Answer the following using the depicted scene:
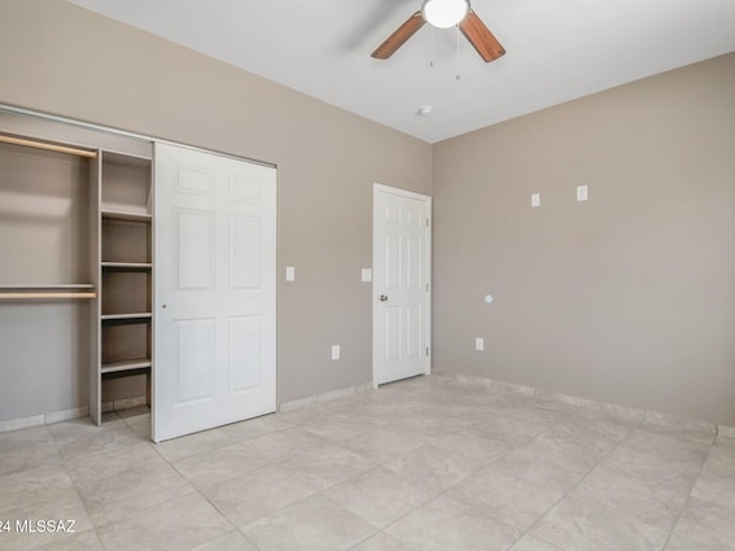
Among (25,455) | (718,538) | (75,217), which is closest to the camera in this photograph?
(718,538)

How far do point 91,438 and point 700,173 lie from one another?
4.80m

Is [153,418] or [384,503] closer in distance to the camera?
[384,503]

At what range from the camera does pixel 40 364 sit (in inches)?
124

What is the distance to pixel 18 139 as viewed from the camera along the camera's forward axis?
8.57ft

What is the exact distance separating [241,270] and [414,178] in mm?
2320

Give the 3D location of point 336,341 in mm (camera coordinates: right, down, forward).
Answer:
(-292, 629, 3869)

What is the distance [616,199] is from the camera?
3367 millimetres

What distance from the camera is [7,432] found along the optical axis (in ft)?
9.75

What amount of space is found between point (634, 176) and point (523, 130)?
1145 millimetres

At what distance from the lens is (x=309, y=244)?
12.0 ft

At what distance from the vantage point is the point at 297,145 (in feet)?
11.7

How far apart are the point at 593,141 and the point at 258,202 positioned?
293cm

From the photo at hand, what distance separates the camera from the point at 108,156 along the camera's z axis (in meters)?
3.10

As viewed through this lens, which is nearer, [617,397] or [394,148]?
[617,397]

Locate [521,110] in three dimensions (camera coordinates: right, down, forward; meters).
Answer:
(1.49, -1.59, 3.87)

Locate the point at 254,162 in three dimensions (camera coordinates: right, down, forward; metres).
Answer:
(-0.91, -0.92, 3.32)

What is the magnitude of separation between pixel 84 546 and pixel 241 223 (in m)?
2.16

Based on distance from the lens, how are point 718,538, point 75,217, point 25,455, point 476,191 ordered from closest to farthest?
point 718,538 < point 25,455 < point 75,217 < point 476,191

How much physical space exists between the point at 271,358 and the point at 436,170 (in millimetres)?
2877

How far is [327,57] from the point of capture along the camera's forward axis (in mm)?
3017

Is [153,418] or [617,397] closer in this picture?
[153,418]

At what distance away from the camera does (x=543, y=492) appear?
6.95 ft
